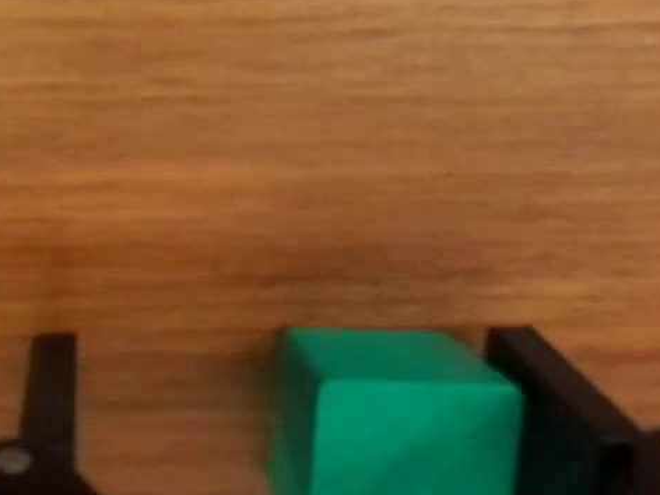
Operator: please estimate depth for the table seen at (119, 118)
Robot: 16.6 cm
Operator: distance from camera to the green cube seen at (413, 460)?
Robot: 15.5 cm
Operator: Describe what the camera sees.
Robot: A plain green block sits on a brown surface with wood grain, near the bottom of the view. The dark gripper fingers are on either side of it, with the right one close to the block. The rest of the surface in view is empty.
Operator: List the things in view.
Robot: A green block, two dark gripper fingers, a wood-grain surface
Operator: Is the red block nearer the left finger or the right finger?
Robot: The block is green, and it's nearer the right finger.
